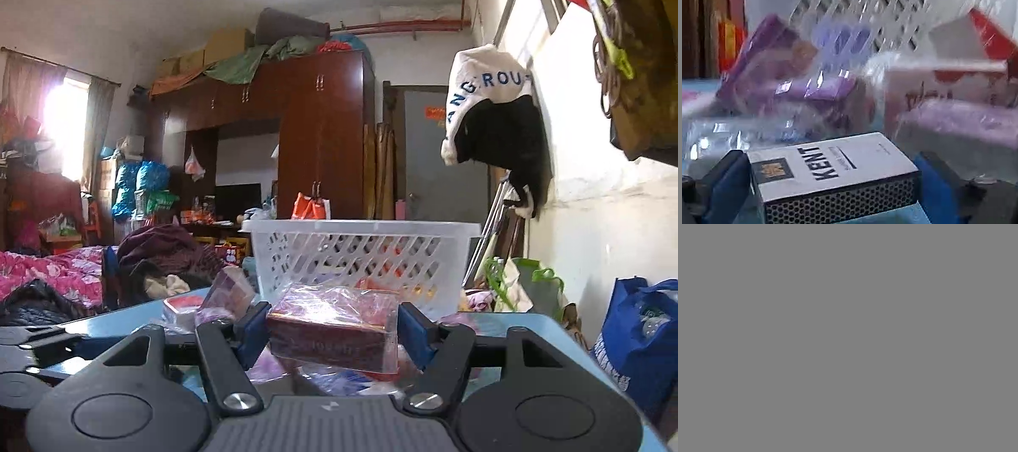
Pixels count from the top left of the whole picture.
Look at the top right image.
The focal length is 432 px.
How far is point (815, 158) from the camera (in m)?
0.144
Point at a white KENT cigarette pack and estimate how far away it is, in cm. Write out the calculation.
Location: (831, 183)
Opposite edges: (756, 195), (916, 167)
Span in the image = √((916 - 756)² + (195 - 167)²) = 162 px
Real span ≈ 5.1 cm
Depth = focal length · real span / span in the image = 432 · 5.1 / 162 = 13.6 cm
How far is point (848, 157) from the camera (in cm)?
14.4
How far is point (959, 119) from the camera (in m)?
0.198
